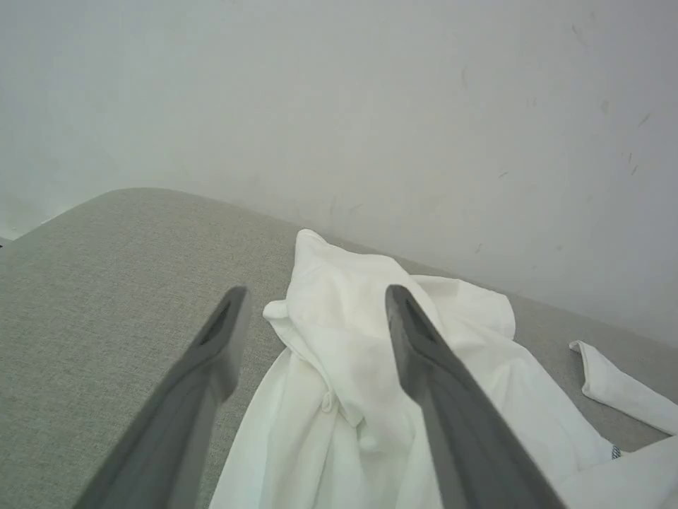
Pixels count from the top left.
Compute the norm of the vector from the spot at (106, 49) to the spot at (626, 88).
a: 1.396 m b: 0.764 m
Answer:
b
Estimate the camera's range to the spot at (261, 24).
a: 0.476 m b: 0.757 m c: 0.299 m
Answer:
a
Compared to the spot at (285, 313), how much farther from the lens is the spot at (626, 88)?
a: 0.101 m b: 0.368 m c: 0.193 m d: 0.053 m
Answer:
c
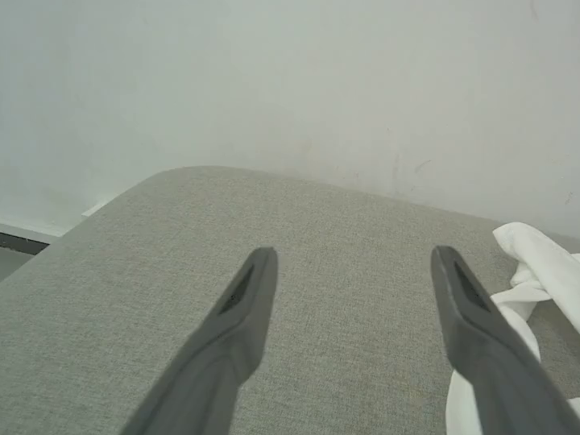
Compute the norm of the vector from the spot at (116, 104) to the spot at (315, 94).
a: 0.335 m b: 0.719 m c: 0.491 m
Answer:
a
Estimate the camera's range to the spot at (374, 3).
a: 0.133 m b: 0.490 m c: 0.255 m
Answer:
b
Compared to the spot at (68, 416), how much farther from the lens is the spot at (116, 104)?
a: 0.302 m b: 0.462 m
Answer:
b
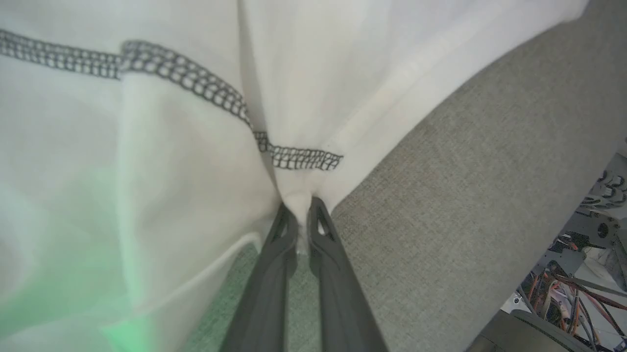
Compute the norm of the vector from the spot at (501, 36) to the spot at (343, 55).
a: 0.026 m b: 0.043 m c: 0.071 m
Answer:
c
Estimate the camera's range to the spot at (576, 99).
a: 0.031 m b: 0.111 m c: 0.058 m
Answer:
b
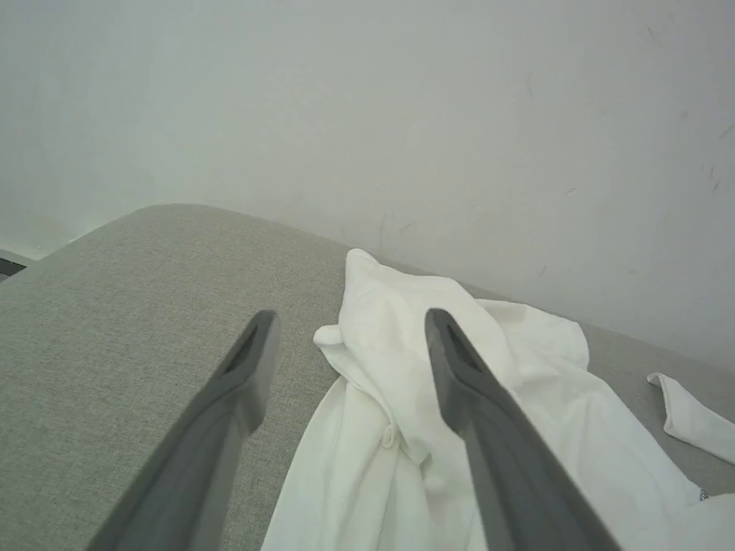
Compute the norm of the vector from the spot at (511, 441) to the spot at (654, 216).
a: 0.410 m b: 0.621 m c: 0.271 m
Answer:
b
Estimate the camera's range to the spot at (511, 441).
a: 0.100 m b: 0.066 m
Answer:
b
